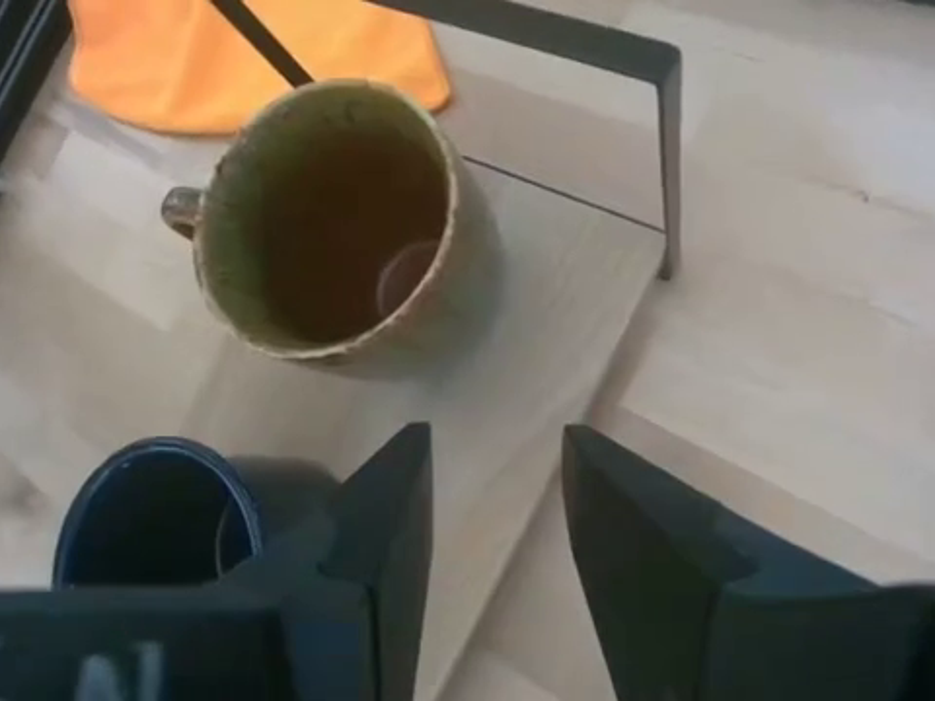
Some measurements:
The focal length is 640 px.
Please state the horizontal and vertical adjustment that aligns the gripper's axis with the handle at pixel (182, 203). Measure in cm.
left by 11.8 cm, up by 2.2 cm
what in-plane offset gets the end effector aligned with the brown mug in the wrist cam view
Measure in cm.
left by 6.1 cm, up by 1.0 cm
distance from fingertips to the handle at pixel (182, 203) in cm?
approx. 20.2 cm
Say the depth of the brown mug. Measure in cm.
approx. 27.9 cm
